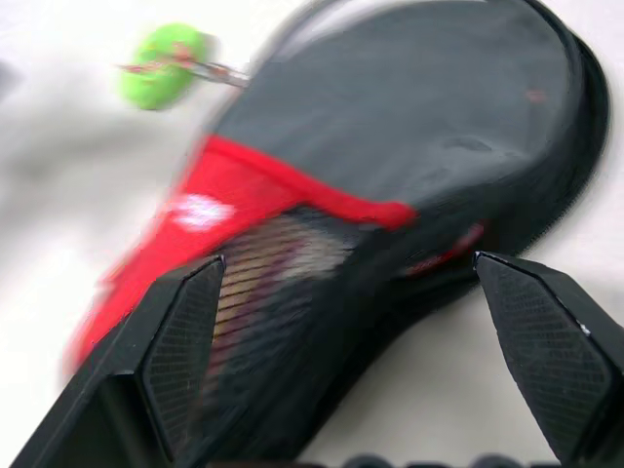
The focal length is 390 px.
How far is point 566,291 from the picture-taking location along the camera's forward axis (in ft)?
0.246

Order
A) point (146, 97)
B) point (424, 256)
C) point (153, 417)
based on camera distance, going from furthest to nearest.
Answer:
1. point (146, 97)
2. point (424, 256)
3. point (153, 417)

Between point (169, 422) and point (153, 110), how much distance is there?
25.1cm

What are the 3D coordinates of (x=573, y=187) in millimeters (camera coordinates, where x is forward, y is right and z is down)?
(161, 113, -19)

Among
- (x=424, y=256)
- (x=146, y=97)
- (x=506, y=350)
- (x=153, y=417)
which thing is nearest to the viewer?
(x=153, y=417)

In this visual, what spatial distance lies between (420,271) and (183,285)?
9.1 centimetres

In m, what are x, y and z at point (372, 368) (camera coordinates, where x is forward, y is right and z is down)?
(0.147, 0.025, 0.052)

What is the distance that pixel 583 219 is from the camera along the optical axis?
0.507 feet

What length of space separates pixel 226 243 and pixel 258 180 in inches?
1.14

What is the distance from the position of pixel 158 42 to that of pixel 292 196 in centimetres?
20.8

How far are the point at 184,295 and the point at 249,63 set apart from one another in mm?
229

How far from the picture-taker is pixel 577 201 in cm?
15.8

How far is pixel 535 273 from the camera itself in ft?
0.262

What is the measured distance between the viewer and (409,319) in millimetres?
150

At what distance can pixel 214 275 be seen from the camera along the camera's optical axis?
0.309 feet

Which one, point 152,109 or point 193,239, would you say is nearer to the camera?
point 193,239

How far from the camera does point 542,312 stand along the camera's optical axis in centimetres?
7.5

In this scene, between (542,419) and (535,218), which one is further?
(535,218)

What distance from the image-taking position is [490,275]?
9.7 cm

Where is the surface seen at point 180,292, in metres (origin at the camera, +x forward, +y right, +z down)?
(0.074, -0.024, 0.011)

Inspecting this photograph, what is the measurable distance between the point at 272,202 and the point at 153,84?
172 millimetres

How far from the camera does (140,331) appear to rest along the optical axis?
0.214ft

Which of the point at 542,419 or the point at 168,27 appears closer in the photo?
the point at 542,419
